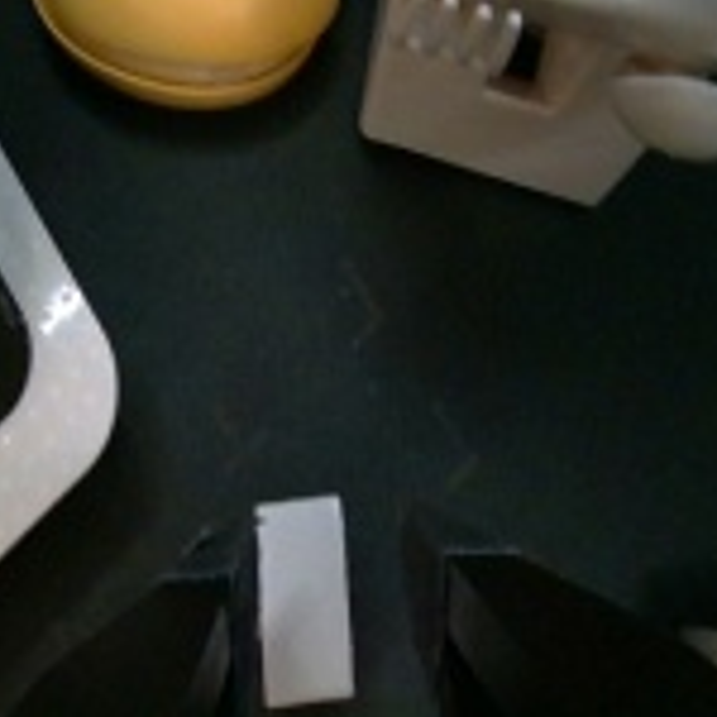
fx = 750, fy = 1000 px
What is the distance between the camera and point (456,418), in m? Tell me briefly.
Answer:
About 0.212 m.
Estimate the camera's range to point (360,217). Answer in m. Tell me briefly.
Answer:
Roughly 0.218 m from the viewpoint.
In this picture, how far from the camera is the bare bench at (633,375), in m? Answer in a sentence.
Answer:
It's roughly 0.220 m from the lens.
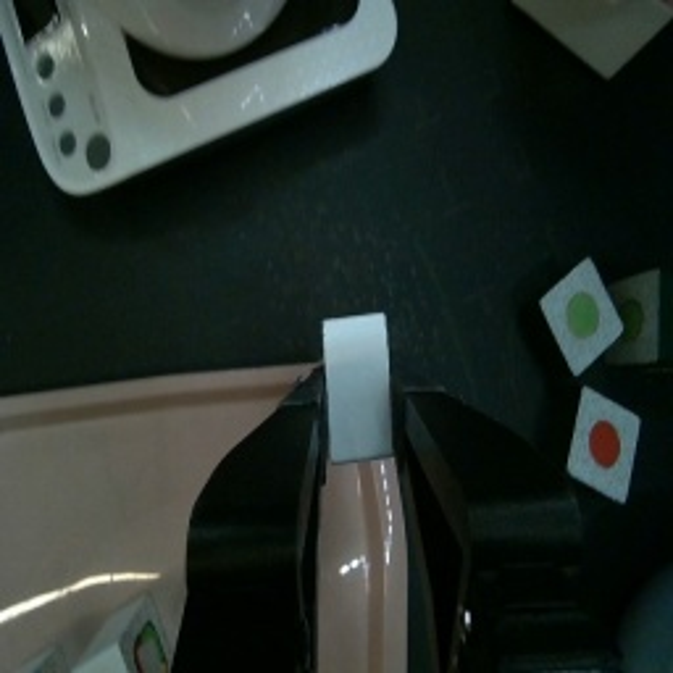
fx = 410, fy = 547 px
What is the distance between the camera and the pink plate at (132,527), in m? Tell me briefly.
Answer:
About 0.197 m.
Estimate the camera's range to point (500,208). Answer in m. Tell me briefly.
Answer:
Roughly 0.236 m from the viewpoint.
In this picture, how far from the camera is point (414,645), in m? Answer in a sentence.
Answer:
It's roughly 0.210 m from the lens.
